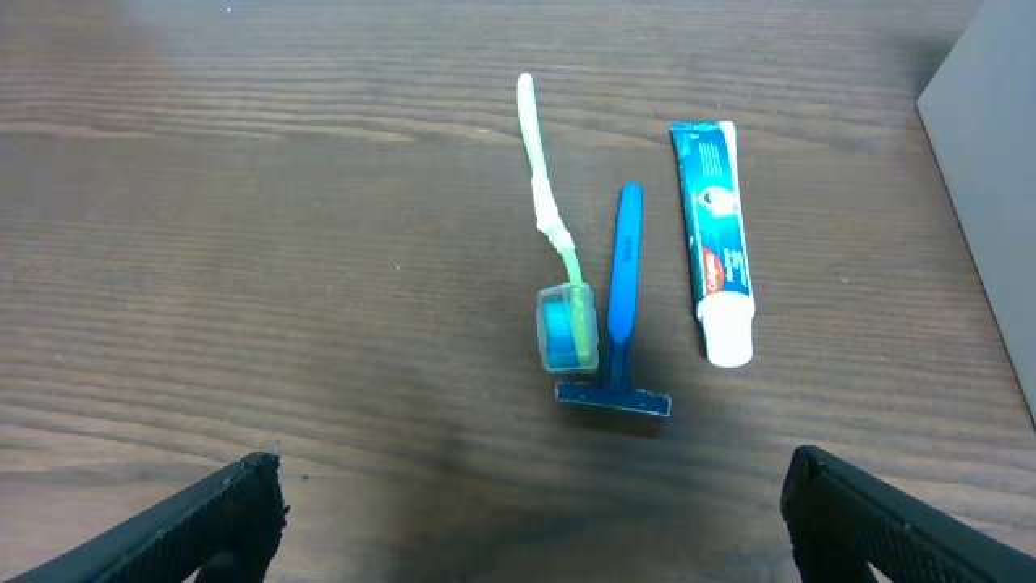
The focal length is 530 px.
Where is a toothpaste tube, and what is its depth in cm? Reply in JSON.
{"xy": [703, 138], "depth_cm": 25.6}
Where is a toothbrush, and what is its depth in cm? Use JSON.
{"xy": [547, 219], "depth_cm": 25.1}
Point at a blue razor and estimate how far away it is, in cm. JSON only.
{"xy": [612, 394], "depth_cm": 19.5}
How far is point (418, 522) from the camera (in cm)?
18.3
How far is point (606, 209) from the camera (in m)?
0.256
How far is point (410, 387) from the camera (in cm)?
21.1
